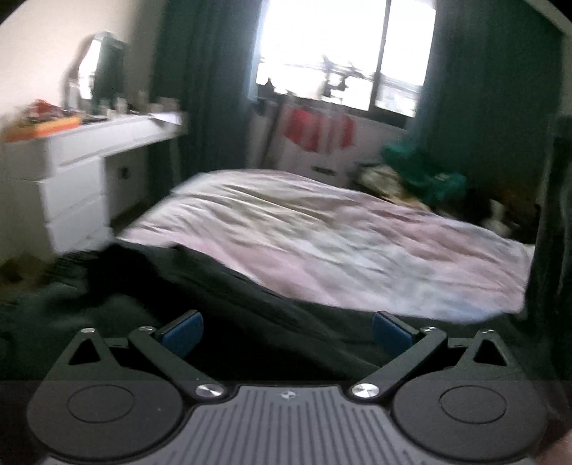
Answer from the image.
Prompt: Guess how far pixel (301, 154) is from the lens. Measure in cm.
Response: 137.3 cm.

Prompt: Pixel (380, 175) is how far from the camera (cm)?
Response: 145.3 cm.

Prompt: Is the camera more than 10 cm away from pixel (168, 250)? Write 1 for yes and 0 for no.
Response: 1

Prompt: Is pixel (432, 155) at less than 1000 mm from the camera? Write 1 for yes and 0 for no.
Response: 0

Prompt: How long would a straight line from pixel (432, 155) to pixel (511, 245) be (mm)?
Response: 1201 mm.

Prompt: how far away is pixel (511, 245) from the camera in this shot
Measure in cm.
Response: 58.5 cm.

